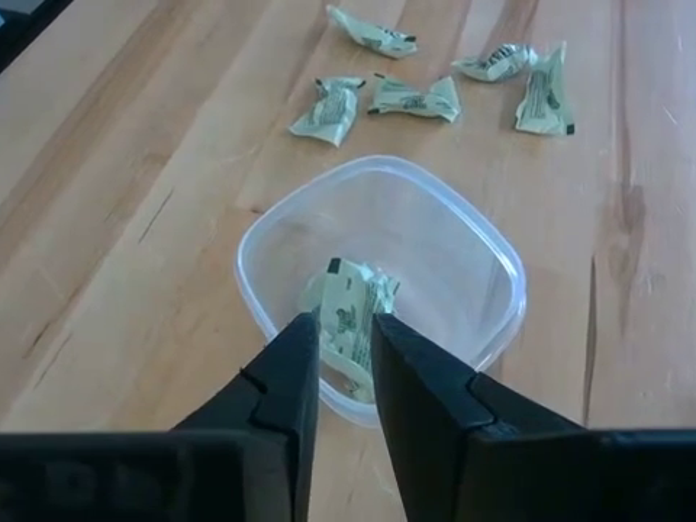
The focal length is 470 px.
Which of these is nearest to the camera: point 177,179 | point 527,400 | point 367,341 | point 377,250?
point 527,400

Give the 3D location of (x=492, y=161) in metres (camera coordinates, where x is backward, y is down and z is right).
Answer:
(-0.256, -0.052, 0.075)

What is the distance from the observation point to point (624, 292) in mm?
220

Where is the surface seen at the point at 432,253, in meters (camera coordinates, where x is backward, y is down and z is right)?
(-0.205, -0.003, 0.035)

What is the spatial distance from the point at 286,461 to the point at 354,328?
0.425 feet

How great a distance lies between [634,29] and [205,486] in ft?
1.243

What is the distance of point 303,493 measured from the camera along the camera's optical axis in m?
0.077

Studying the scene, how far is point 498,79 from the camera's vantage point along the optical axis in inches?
11.25

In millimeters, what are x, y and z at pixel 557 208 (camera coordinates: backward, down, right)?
(-242, -26, 103)

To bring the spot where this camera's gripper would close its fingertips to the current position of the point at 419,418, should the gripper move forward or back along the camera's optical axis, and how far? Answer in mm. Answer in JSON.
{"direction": "back", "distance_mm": 36}

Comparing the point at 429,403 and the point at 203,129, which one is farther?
the point at 203,129

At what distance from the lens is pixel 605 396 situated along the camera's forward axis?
0.196m

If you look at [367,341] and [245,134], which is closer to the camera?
[367,341]

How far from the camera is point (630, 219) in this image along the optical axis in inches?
9.46

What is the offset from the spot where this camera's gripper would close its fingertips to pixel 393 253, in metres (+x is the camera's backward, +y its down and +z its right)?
(-0.099, -0.022, 0.018)

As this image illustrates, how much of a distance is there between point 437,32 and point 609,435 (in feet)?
1.046

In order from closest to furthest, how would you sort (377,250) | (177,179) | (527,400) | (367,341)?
(527,400)
(367,341)
(377,250)
(177,179)

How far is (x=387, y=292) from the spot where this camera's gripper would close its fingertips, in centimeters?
9.0

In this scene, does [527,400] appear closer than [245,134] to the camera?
Yes

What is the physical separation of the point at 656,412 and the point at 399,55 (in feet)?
0.753

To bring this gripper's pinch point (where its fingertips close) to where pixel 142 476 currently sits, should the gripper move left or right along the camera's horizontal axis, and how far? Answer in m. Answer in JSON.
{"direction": "left", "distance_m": 0.017}

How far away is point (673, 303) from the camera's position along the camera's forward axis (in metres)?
0.218

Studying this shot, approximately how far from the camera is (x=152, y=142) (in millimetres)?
255

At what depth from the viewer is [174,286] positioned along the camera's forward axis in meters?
0.212

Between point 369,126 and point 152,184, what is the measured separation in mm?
122

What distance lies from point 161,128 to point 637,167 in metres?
0.257

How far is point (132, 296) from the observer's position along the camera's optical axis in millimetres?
208
